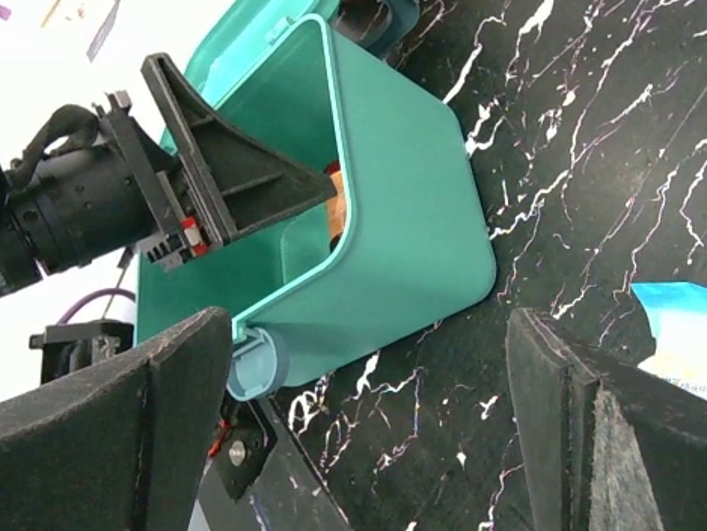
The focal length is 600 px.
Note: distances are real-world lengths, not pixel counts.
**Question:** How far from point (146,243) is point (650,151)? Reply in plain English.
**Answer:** Straight-line distance, point (650,151) to point (146,243): 27.5 centimetres.

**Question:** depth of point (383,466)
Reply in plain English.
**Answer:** In this image, the depth of point (383,466) is roughly 38.3 centimetres.

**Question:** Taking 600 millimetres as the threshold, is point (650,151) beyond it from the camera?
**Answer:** no

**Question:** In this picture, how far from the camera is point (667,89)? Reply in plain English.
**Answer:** Relative to the camera, point (667,89) sits at a depth of 29.1 centimetres.

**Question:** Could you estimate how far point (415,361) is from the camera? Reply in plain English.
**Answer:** The range from the camera to point (415,361) is 38.2 centimetres.

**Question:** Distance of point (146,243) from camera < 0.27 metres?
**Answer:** no

